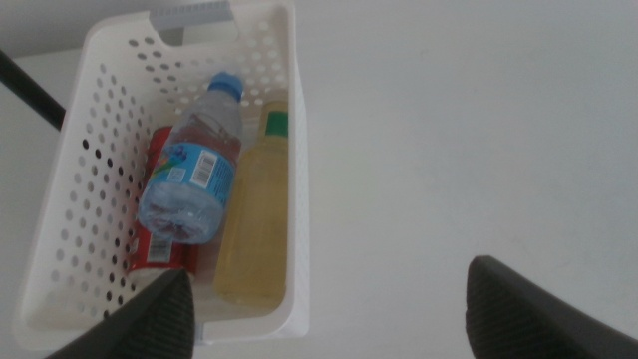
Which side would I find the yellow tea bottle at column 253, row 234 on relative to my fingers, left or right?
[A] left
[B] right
A
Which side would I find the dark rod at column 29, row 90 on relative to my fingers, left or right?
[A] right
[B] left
B
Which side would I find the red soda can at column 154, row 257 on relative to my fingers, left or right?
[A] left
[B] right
A
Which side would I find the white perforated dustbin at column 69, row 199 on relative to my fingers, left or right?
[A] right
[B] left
B
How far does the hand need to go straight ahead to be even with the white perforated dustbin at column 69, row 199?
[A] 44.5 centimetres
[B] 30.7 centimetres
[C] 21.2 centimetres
C
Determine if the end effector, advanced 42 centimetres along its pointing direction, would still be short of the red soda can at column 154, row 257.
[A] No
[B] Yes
A
